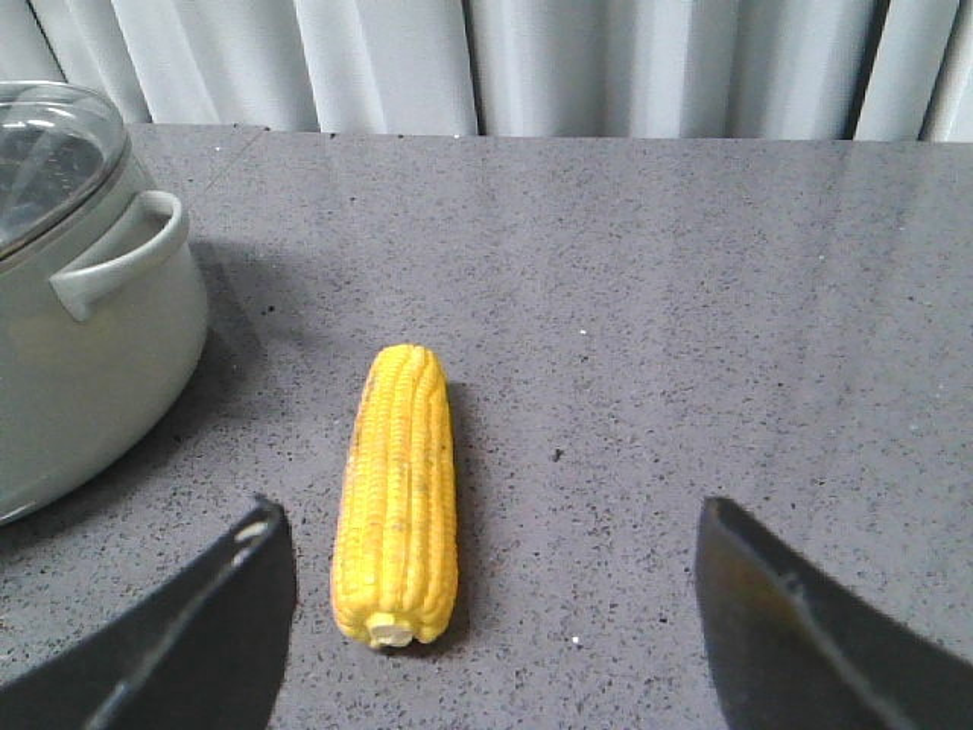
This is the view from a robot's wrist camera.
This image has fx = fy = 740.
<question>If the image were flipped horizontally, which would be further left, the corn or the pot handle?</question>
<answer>the corn</answer>
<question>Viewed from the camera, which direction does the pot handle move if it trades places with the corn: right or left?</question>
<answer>right</answer>
